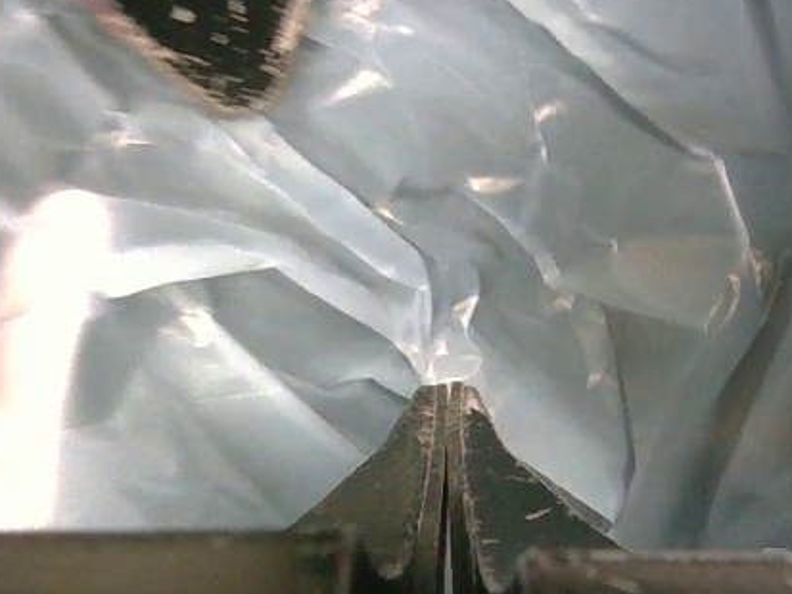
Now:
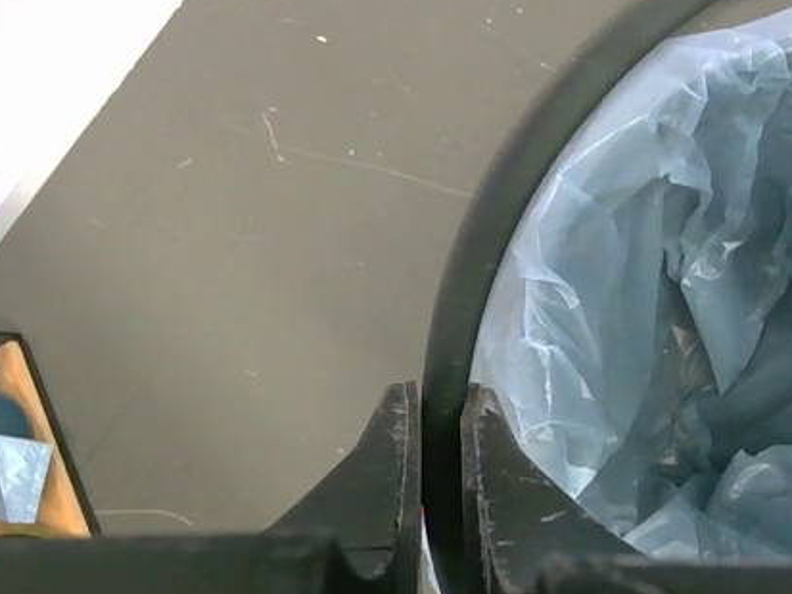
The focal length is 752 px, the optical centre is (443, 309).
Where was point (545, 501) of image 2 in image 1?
on the gripper
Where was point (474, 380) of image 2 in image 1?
moved
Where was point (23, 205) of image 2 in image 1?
out of view
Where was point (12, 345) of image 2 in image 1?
out of view
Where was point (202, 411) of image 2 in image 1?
out of view
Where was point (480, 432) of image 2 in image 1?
on the gripper
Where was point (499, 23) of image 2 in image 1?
hidden
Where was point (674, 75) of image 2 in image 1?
out of view
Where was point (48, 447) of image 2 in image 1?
out of view
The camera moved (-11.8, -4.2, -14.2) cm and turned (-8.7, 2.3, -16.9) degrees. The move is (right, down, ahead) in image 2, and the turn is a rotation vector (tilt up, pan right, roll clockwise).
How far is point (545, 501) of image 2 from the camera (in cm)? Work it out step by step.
Match in image 1: it moves with the camera, so can't triangulate
Depth ≈ 8.8 cm
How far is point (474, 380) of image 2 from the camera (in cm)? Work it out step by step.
Match in image 1: it moved, so can't triangulate
Depth ≈ 13.3 cm
